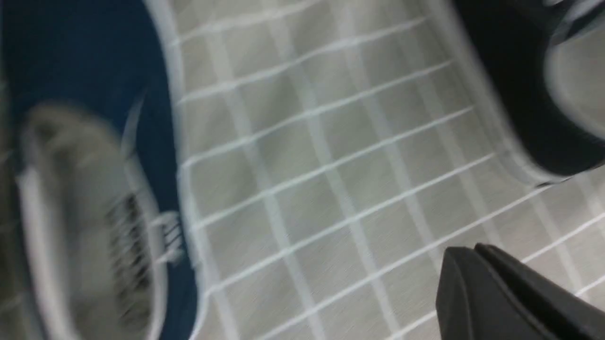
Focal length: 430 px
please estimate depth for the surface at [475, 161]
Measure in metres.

It's 0.320 m away.

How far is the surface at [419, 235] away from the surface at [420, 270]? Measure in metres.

roughly 0.024 m

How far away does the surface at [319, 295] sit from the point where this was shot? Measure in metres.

0.272 m from the camera.

